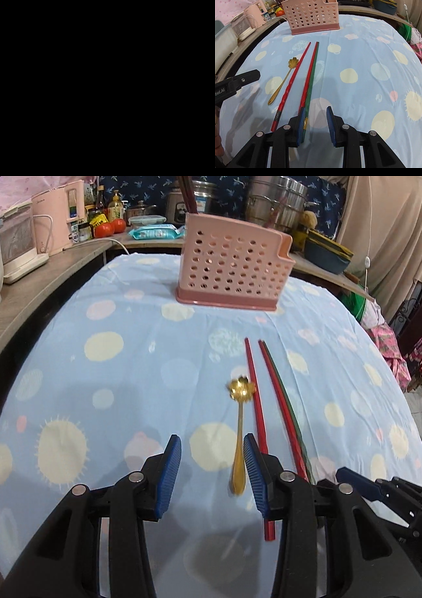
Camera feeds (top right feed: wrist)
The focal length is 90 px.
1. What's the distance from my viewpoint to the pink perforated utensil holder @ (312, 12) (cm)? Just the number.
24.0
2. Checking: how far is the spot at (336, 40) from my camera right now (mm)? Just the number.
234
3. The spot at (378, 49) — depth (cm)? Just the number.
19.2
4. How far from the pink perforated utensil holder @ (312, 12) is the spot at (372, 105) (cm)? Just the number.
31.4
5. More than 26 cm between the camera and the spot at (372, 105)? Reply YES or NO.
NO
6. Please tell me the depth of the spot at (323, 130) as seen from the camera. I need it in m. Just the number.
0.119
